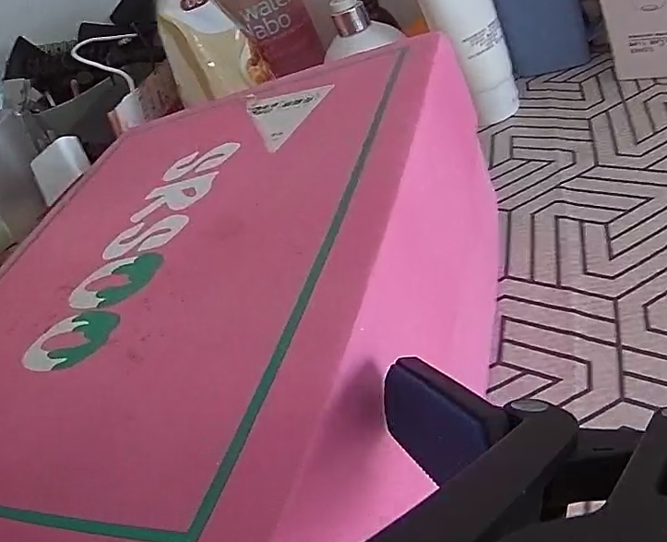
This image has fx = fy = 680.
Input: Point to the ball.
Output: can't see any ball
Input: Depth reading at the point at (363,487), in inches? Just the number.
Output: 5.7
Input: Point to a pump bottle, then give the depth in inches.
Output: (350,15), 18.6 inches
